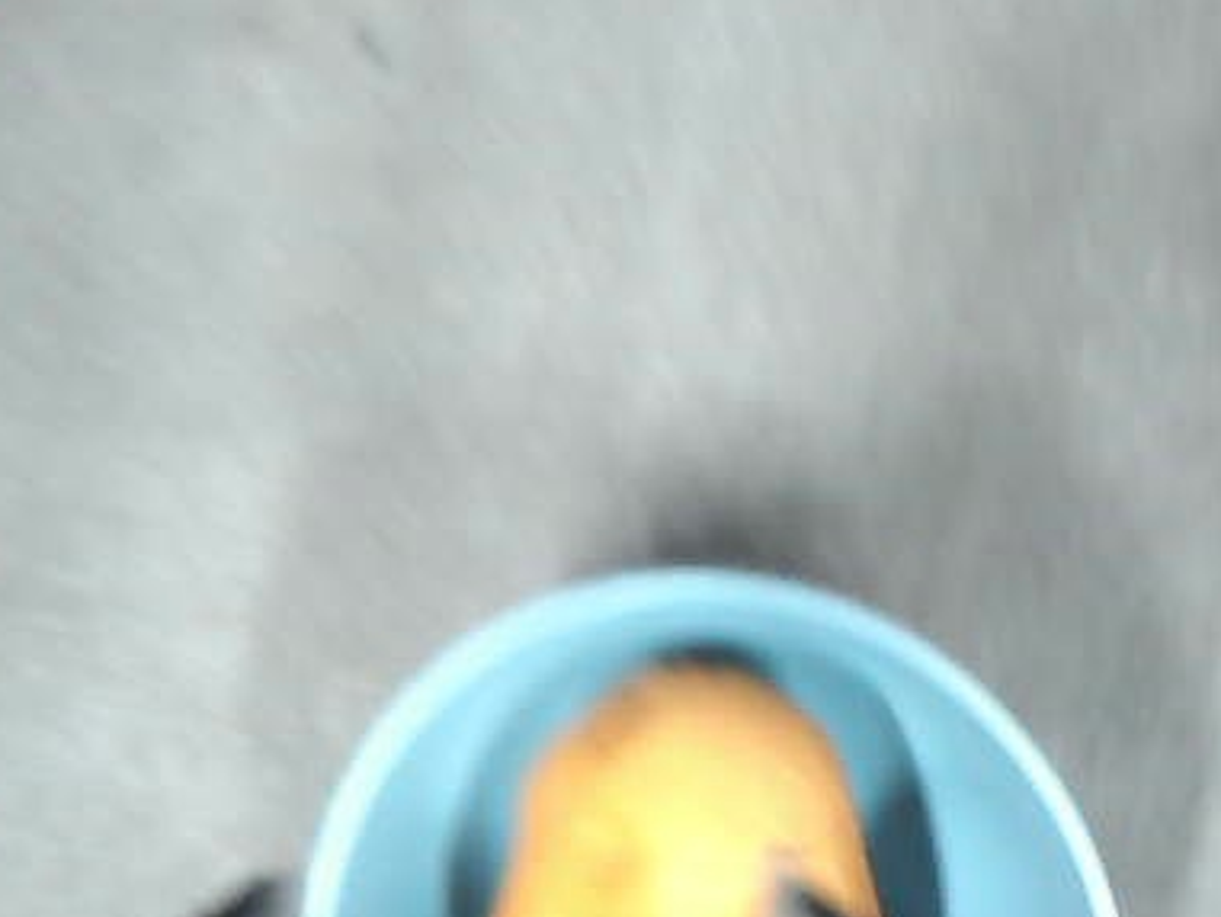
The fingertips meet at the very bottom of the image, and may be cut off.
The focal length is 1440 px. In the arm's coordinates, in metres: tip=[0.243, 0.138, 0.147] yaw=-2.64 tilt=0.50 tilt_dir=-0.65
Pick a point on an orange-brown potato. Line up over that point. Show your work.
Orange-brown potato: at (693, 793)
Where the gripper would land: (658, 848)
Offset right in the image ≈ 0.004 m
Offset up in the image ≈ 0.008 m
Image right, in the arm's axes = (cos(yaw), sin(yaw)) = (cos(-2.64), sin(-2.64)) = (-0.877, -0.481)
Image up, in the arm's axes = (-sin(yaw), cos(yaw)) = (0.481, -0.877)
Move = offset right × image right + offset up × image up = 0.004 × (-0.877, -0.481) + 0.008 × (0.481, -0.877) = (0.000, -0.009) m
Target = tip + move = (0.243, 0.138) + (0.000, -0.009) = (0.243, 0.129) m
Distance to move = √(0.000² + (-0.009)²) = 0.009 m
Lined up to begin with (within 0.02 m)? 0.009 < 0.02, so yes
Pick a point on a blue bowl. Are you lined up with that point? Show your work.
Blue bowl: at (991, 886)
Where the gripper would land: (658, 848)
Offset right in the image ≈ 0.049 m
Offset up in the image ≈ -0.006 m
Image right, in the arm's axes = (cos(yaw), sin(yaw)) = (cos(-2.64), sin(-2.64)) = (-0.877, -0.481)
Image up, in the arm's axes = (-sin(yaw), cos(yaw)) = (0.481, -0.877)
Move = offset right × image right + offset up × image up = 0.049 × (-0.877, -0.481) + (-0.006) × (0.481, -0.877) = (-0.046, -0.018) m
Target = tip + move = (0.243, 0.138) + (-0.046, -0.018) = (0.197, 0.120) m
Distance to move = √((-0.046)² + (-0.018)²) = 0.049 m
Lined up (within 0.02 m)? 0.049 ≥ 0.02, so no
